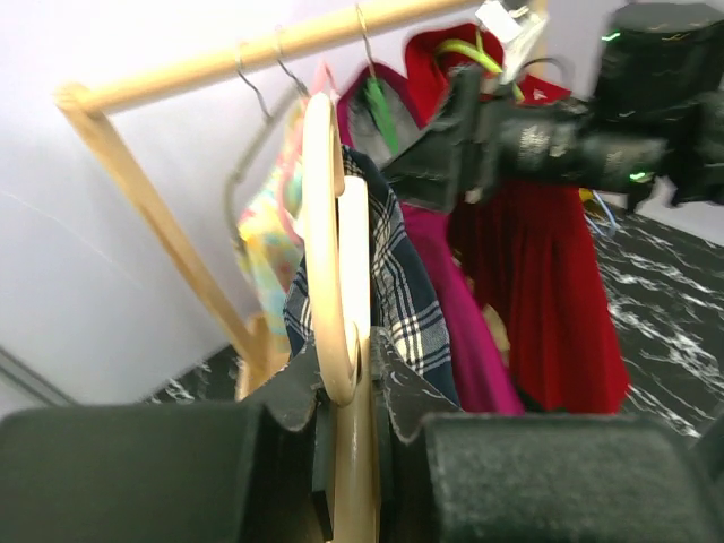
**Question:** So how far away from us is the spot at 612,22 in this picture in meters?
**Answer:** 0.262

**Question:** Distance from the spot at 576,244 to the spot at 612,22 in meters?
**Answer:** 0.241

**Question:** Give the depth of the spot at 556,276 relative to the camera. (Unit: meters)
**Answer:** 0.489

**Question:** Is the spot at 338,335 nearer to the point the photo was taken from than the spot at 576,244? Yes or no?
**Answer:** yes

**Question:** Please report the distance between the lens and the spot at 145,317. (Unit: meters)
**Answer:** 0.828

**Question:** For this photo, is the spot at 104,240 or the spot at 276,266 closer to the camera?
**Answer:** spot at 276,266

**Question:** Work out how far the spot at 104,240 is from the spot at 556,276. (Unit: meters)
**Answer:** 0.680

